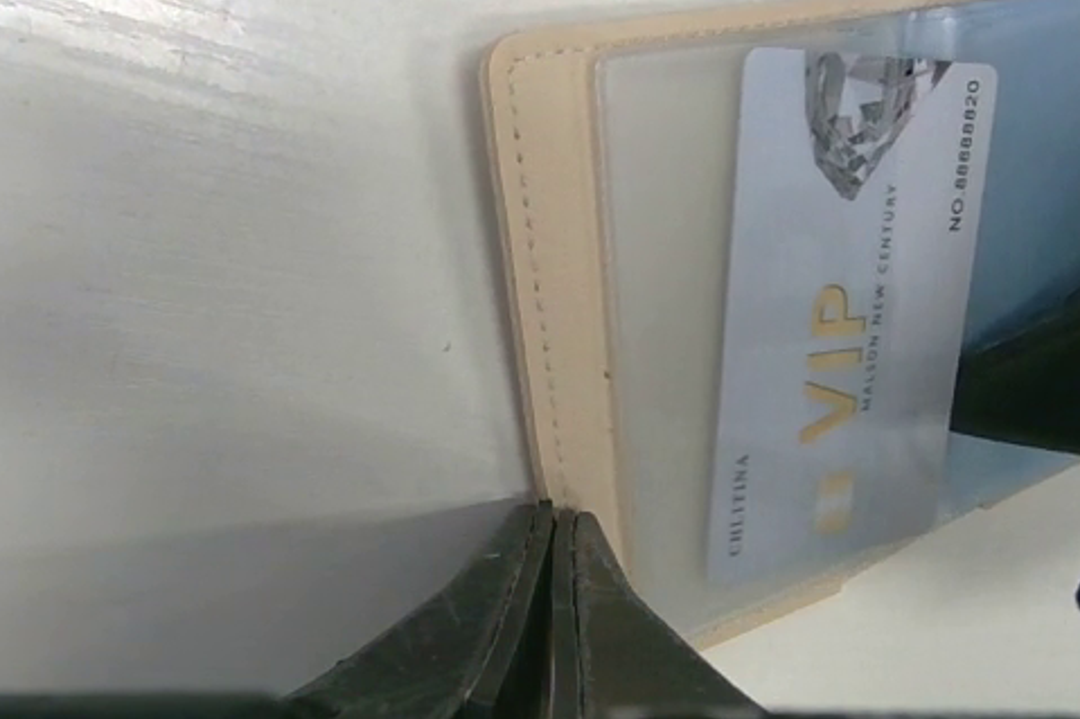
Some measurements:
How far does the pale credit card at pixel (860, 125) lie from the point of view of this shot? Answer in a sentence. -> The depth at the pale credit card at pixel (860, 125) is 16.0 centimetres.
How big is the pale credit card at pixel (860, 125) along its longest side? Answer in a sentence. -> Judging from the image, the pale credit card at pixel (860, 125) is about 8.9 centimetres long.
